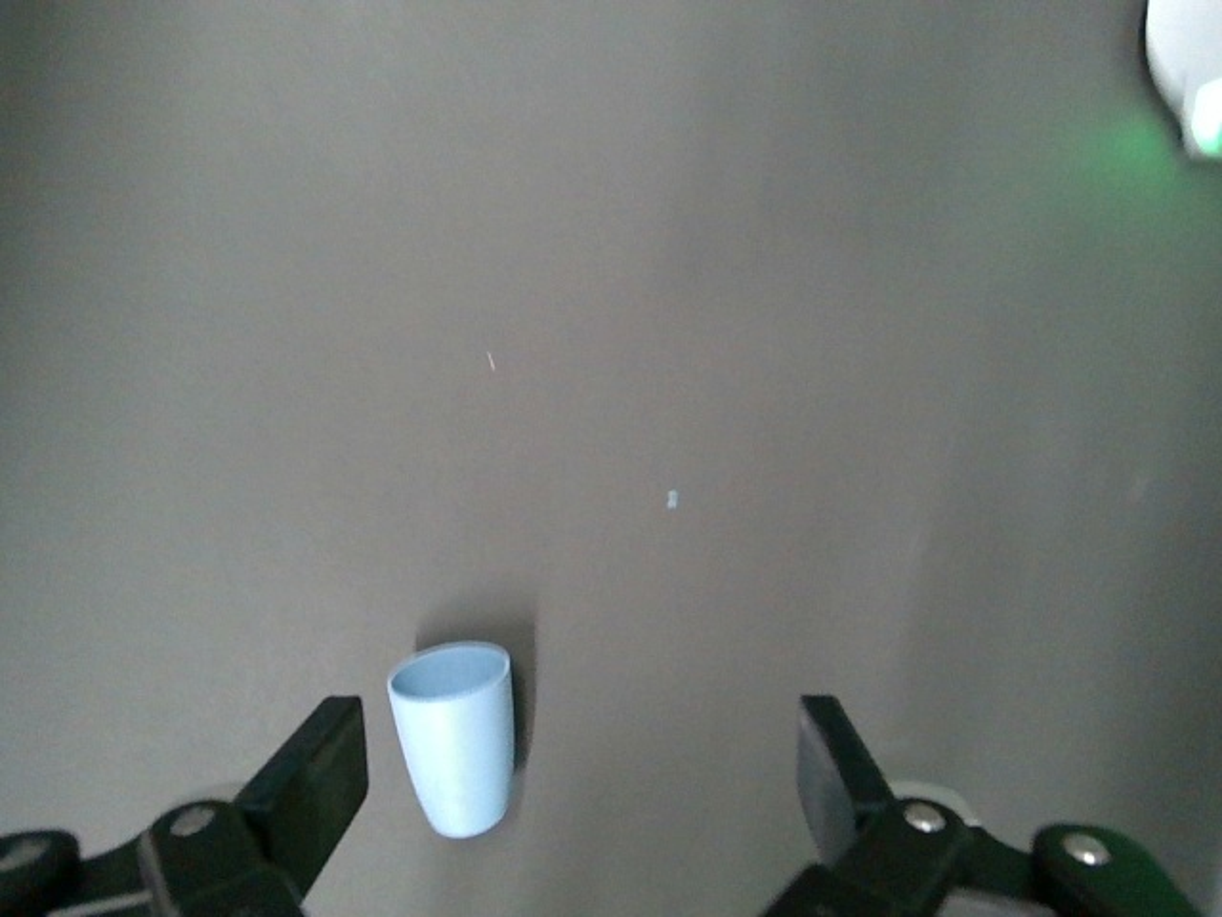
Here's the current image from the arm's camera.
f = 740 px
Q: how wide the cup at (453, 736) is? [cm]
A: 7.7 cm.
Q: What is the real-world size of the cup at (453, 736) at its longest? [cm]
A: 13.4 cm.
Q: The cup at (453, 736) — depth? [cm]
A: 47.0 cm.
